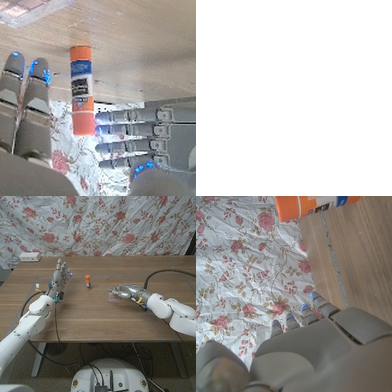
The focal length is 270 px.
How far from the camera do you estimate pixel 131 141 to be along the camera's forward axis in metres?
0.468

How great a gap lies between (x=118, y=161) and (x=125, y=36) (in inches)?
8.60

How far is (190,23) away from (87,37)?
0.104m

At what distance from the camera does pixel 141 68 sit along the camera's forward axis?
1.596ft

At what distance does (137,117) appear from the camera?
17.83 inches

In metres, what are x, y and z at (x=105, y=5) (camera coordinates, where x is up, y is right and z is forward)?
(0.076, 0.004, 0.247)

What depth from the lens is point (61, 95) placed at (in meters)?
0.747

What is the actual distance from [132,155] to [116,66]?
13.4 centimetres

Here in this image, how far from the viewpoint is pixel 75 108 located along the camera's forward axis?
1.125 ft

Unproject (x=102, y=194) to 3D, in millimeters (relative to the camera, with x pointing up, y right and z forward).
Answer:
(-298, 4, 966)

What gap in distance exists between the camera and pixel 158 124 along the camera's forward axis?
44.4 centimetres

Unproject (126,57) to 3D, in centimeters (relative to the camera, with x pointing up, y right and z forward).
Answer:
(5.6, 3.7, 42.0)

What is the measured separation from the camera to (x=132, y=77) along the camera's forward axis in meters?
0.561

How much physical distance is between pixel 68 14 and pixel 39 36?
6.0 centimetres

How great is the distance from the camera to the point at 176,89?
73.6 cm

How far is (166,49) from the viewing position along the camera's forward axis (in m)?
0.400

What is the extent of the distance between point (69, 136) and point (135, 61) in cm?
47.3
